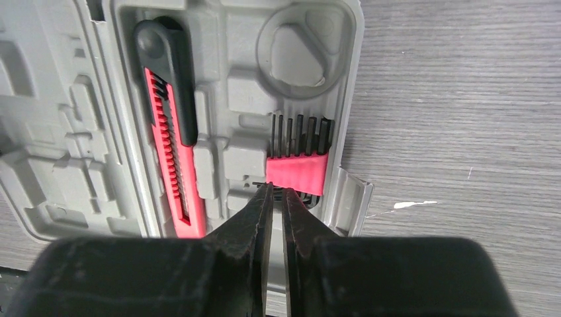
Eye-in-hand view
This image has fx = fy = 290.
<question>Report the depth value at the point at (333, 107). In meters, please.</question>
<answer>Around 0.146 meters.</answer>
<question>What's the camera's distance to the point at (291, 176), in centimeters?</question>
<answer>About 16.4 centimeters from the camera.</answer>
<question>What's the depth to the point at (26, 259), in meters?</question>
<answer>I'd say 0.313 meters.</answer>
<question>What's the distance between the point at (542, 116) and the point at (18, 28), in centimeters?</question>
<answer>About 29.4 centimeters.</answer>
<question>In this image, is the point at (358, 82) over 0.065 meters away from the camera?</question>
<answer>yes</answer>
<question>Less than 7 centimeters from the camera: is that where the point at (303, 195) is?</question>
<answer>no</answer>
